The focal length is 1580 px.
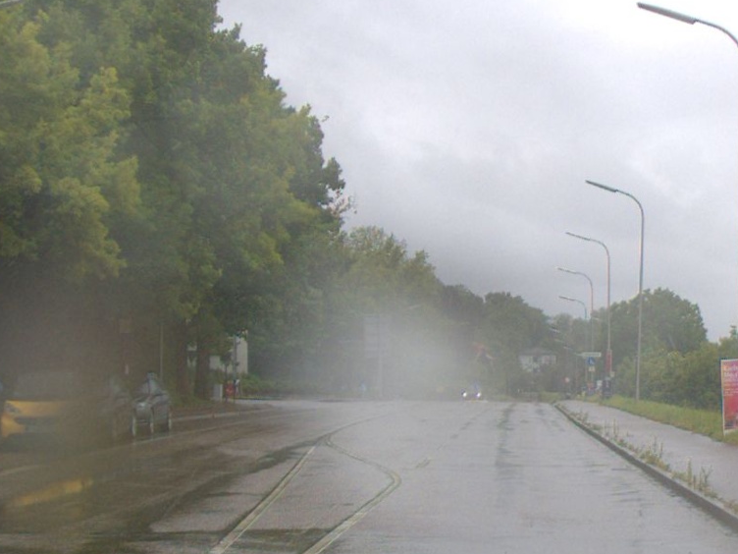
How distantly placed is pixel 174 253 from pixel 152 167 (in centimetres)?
324

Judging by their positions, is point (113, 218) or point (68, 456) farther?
point (113, 218)

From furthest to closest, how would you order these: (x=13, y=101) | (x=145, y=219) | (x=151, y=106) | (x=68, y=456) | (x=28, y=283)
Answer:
(x=28, y=283) → (x=151, y=106) → (x=145, y=219) → (x=13, y=101) → (x=68, y=456)

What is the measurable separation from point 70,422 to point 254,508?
1397cm

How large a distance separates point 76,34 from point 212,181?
23.0 ft

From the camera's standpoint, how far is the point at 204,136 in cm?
4593

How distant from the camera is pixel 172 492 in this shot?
2016 cm

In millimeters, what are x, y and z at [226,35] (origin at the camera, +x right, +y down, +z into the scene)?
(-4409, -7166, 50888)

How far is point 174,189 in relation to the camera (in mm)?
46644

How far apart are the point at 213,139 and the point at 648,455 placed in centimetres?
2785

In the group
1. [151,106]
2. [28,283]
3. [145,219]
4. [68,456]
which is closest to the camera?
[68,456]

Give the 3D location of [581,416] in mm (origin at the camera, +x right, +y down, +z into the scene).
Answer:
(7068, 4450, 52437)

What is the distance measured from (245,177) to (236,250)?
2358 mm

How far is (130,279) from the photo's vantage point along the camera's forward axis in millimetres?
43477

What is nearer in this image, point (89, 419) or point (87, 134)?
point (89, 419)

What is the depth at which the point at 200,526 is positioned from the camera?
15803 millimetres

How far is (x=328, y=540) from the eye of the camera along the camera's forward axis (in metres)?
14.2

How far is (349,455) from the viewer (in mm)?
28384

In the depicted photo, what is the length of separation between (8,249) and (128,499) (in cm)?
3065

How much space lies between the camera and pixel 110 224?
41681 millimetres

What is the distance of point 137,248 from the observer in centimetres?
4698

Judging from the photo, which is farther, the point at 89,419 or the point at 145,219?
the point at 145,219

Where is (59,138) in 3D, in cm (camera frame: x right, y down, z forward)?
(-744, -317, 3966)
